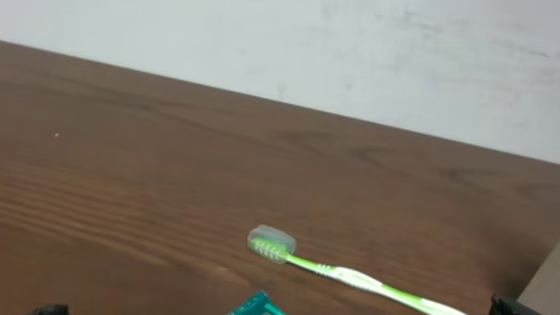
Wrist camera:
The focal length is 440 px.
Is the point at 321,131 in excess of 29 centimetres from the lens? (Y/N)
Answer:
Y
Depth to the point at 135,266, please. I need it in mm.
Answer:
The point at 135,266 sits about 317 millimetres away.
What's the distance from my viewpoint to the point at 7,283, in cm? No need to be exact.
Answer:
28 centimetres.
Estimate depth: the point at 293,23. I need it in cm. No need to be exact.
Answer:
It's roughly 58 centimetres from the lens.
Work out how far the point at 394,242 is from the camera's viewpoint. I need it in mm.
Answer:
400 millimetres from the camera.
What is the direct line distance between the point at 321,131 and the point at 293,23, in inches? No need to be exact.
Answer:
I'd say 6 inches.
